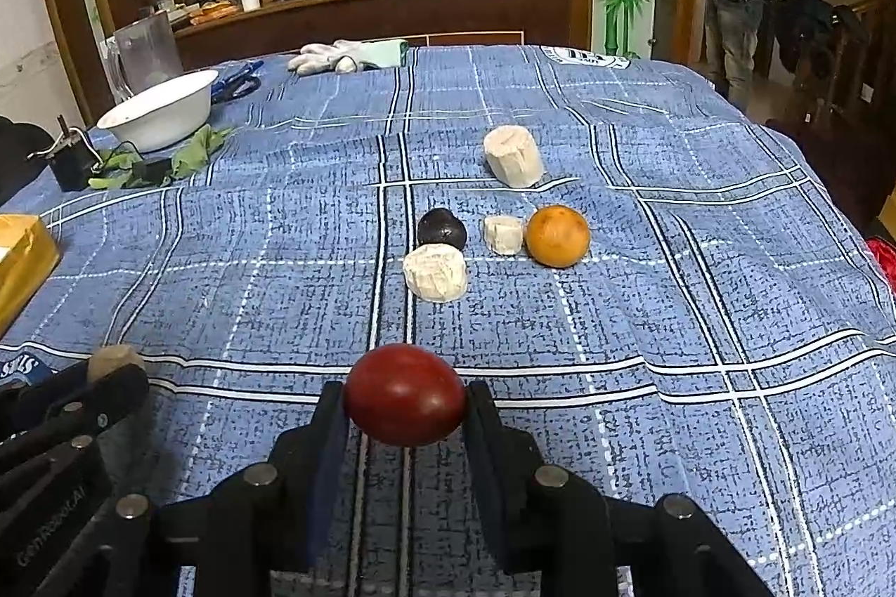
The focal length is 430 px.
In image terms, the vertical direction the dark fruit at (x=440, y=227) must move to reach the red fruit at (x=405, y=398) is down.
direction to move the orange at (x=557, y=237) to reach the red fruit at (x=405, y=398), left or right: left
Pushing the larger pale chunk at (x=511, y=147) to the red fruit at (x=405, y=398) moves it, in depth from the camera, closer
